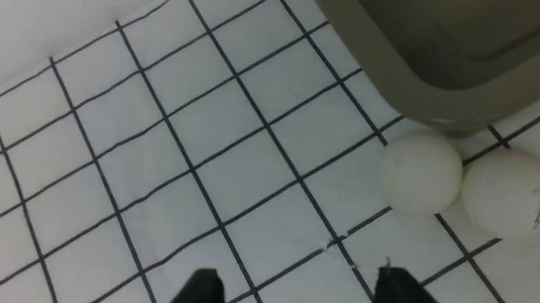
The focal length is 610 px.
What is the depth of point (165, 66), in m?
0.397
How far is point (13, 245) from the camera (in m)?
0.359
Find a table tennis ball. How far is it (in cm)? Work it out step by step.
Location: (511, 194)
Edges: (501, 237), (518, 151)
Apparent span = √((518 − 501)² + (237 − 151)²) = 88 px
Physical span ≈ 4.0 cm
Depth = focal length × physical span ÷ apparent span = 610 × 4.0 ÷ 88 = 27.7 cm
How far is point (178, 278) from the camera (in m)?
0.326
